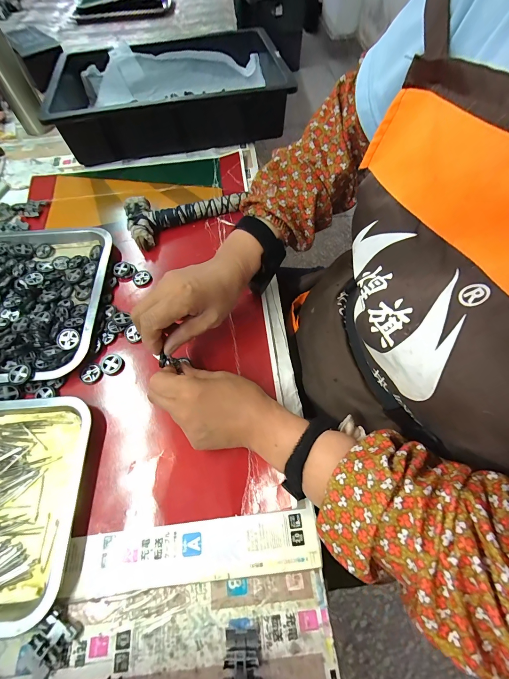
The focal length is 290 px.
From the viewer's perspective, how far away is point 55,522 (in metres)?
0.30

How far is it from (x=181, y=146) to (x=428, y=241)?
1.733 feet

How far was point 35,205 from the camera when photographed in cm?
50.5

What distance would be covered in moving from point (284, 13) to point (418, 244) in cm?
227.0

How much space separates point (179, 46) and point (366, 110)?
545 mm

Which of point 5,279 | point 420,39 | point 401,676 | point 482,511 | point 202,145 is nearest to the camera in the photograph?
point 482,511

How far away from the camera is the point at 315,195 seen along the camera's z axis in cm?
32.9

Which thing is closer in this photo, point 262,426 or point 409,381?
point 409,381

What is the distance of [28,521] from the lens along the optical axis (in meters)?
0.31

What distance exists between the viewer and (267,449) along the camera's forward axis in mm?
285

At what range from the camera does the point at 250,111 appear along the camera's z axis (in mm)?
514

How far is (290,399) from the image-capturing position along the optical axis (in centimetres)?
35.6

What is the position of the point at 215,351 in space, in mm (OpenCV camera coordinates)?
(-53, 16, 389)

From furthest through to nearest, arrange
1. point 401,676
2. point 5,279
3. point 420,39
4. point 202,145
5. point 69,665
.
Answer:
point 401,676 > point 202,145 > point 5,279 > point 69,665 > point 420,39

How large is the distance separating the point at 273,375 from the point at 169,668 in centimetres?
28.6

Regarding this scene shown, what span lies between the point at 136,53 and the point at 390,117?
62.4 cm

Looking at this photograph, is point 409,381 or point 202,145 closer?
point 409,381

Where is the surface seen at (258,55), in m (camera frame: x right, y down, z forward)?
(0.009, -0.615, 0.628)

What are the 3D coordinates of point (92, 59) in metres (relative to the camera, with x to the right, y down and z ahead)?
(-0.313, -0.540, 0.559)

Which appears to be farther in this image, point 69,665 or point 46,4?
point 46,4

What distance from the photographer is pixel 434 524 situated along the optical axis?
0.618 feet

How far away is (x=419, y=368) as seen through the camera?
0.19 metres

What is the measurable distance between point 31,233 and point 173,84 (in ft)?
1.50
